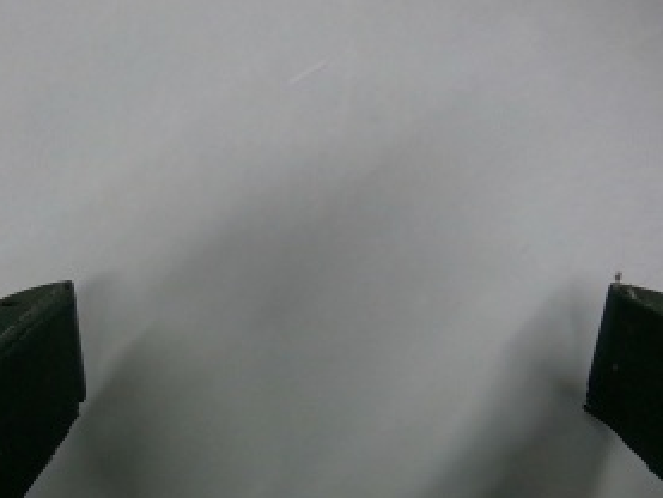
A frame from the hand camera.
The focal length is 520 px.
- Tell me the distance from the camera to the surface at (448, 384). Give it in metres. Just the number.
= 0.105
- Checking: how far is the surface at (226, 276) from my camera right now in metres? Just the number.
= 0.111
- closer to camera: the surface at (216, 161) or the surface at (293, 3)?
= surface at (216, 161)
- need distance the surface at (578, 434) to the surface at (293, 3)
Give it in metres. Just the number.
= 0.125
